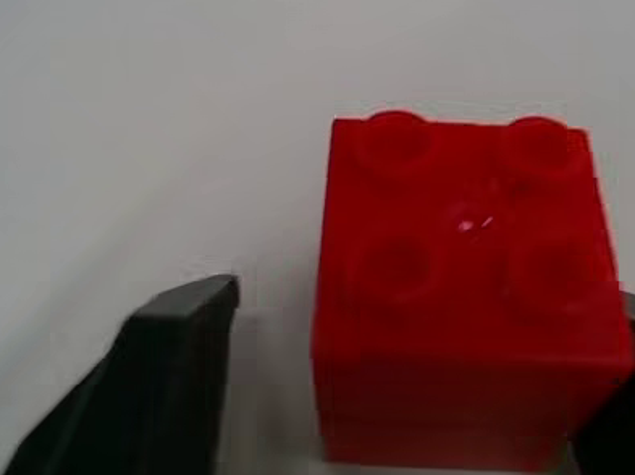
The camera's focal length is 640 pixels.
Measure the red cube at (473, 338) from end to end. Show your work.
Actual span ≈ 4.6 cm
Endpoints: (469, 466), (481, 125)
Span in pixels = √((481 − 469)² + (466 − 125)²) = 341 px
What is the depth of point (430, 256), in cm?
6.8
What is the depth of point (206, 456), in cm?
7.9
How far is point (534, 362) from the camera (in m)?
0.064
